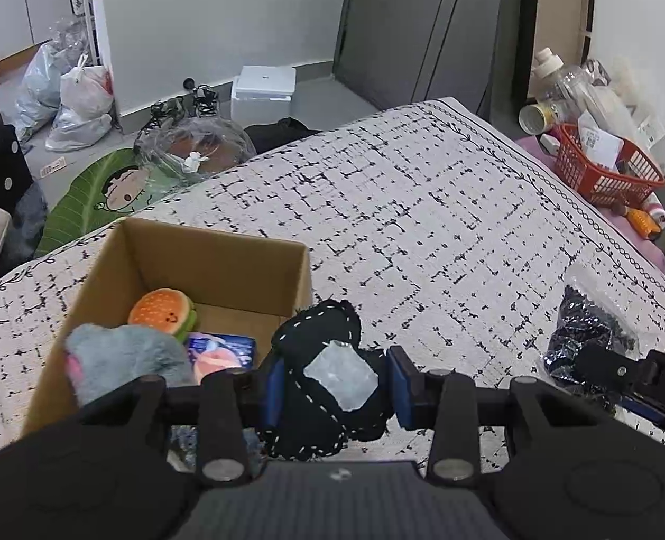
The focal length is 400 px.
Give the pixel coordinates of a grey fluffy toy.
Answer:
(127, 363)

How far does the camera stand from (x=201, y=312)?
1.076 feet

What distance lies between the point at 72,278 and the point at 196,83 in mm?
1128

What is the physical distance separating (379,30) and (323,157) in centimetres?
109.2

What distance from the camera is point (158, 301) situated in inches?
11.52

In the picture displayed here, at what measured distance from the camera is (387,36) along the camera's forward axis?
123.6 cm

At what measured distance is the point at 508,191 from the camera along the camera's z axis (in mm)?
471

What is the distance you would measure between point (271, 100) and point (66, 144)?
2.333 ft

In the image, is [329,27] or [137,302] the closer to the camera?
[137,302]

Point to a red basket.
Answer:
(602, 167)

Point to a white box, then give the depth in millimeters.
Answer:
[264,91], 1142 millimeters

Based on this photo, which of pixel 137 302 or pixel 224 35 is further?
pixel 224 35

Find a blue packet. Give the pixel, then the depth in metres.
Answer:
[222,355], 0.276 metres

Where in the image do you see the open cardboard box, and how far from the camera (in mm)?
(195, 252), 286 mm

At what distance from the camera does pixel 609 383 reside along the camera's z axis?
146 mm

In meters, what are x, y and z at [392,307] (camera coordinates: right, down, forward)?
(0.055, 0.034, 0.358)

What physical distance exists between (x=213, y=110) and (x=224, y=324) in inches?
40.21

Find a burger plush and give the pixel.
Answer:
(161, 313)

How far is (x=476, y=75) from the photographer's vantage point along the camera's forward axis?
104.1cm

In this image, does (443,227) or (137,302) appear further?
(443,227)

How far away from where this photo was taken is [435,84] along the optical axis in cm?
118.0

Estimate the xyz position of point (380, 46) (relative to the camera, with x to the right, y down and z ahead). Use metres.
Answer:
(0.176, -0.826, 1.281)

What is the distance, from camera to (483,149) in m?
0.517
